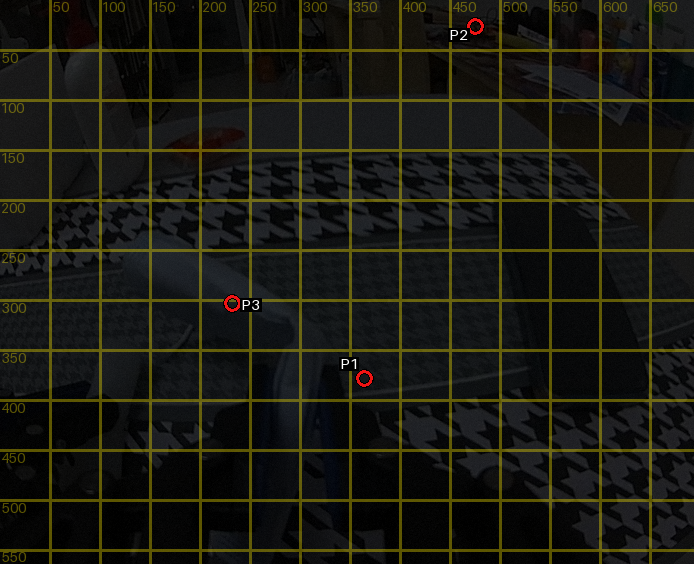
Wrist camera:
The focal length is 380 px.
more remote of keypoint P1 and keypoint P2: Keypoint P2.
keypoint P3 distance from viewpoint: 118 millimeters.
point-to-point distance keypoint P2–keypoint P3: 1254 millimeters.
